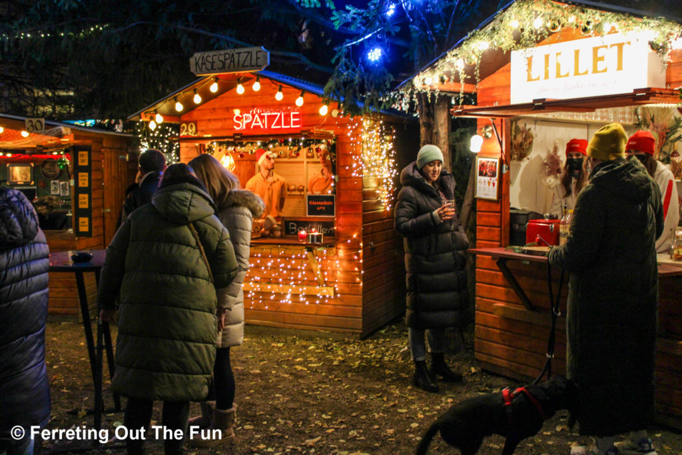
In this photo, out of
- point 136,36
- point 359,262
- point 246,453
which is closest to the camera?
point 246,453

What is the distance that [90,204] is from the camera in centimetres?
912

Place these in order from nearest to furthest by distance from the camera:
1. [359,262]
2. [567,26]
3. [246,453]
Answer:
1. [246,453]
2. [567,26]
3. [359,262]

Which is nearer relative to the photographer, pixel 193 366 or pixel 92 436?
pixel 193 366

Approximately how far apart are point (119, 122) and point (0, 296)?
9.27 metres

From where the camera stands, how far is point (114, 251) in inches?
127

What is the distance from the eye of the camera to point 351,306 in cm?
721

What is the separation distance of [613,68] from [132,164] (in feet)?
26.8

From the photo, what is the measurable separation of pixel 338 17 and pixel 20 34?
7.44 metres

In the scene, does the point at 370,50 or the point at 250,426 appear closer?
the point at 250,426

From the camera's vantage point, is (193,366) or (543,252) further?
(543,252)

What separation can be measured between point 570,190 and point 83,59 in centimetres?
1018

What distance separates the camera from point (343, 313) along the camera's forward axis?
7234 millimetres

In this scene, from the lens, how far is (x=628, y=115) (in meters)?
6.80

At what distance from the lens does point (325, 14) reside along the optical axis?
11.3m

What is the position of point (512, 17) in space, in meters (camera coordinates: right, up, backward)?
(1.49, 1.82, -4.95)

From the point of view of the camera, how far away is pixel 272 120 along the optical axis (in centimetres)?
750

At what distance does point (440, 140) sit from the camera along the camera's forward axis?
6.64m

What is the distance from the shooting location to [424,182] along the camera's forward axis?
17.5ft

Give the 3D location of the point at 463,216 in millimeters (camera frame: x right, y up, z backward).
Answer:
(1536, 142, -7148)

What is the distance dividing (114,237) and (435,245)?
2934mm

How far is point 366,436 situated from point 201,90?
16.6ft

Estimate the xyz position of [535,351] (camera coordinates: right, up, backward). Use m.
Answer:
(1.80, -1.15, -5.27)
